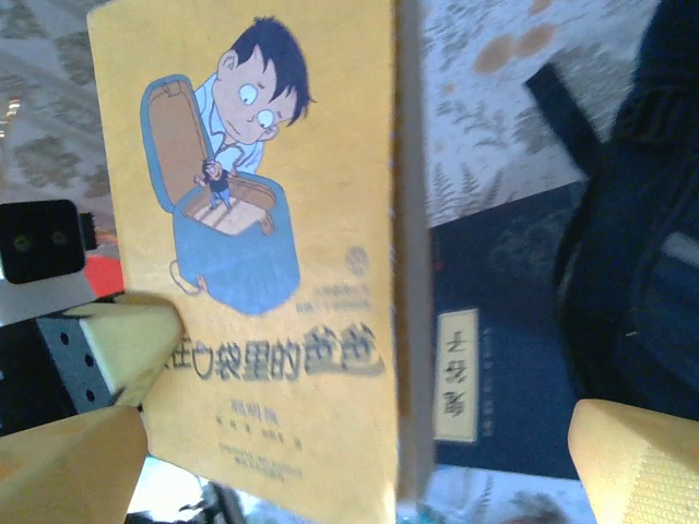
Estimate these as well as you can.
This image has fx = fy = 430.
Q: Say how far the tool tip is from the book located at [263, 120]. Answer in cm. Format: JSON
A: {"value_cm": 10.8}
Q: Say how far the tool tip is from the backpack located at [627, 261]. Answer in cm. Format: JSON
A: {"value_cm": 19.0}
